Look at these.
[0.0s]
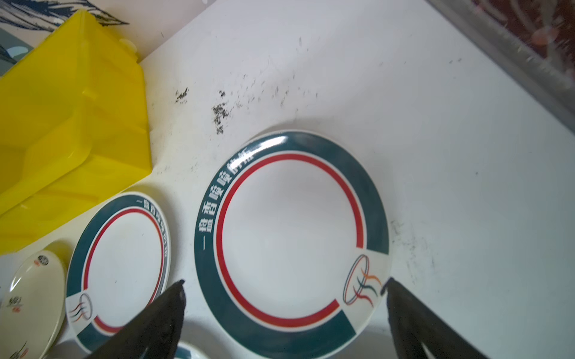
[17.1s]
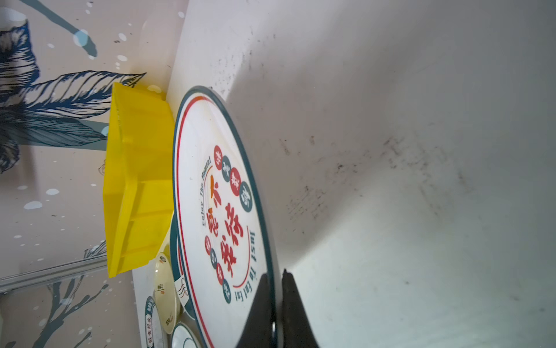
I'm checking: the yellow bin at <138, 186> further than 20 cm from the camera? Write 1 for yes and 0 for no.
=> 1
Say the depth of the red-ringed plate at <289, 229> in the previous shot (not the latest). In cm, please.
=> 21.7 cm
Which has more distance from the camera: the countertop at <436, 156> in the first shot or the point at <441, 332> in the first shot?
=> the countertop at <436, 156> in the first shot
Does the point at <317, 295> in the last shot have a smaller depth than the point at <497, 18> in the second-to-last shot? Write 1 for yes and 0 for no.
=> 1
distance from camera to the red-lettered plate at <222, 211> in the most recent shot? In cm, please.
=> 15.5 cm
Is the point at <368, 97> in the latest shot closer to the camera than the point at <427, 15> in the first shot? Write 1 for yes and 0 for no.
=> 1
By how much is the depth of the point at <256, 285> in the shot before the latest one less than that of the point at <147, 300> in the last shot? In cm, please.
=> 31.3 cm
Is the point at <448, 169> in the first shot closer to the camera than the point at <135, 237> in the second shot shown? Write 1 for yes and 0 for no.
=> 1
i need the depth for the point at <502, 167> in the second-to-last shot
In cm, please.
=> 17.0 cm
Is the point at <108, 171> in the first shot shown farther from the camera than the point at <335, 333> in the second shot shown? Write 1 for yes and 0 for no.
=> 1
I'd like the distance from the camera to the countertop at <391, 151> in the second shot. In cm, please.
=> 12.9 cm
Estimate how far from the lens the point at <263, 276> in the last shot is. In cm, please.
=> 8.8 cm
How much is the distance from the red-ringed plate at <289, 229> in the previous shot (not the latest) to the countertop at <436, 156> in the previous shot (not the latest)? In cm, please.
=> 15.7 cm
